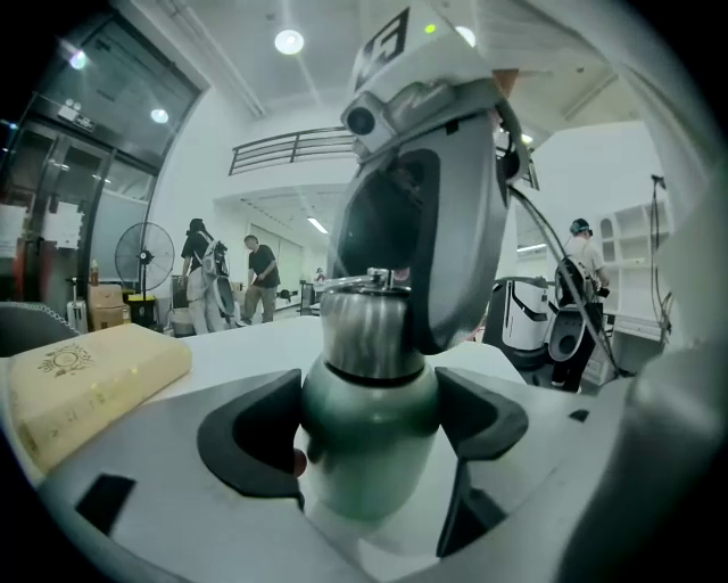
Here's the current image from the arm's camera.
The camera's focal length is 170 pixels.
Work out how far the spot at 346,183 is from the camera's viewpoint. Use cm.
231.6 cm
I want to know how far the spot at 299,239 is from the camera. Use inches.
197.8 in
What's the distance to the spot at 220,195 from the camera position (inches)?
96.7 in
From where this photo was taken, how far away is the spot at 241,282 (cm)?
348.3 cm
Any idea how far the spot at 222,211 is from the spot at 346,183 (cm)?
266.2 cm
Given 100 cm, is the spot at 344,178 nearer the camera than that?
No
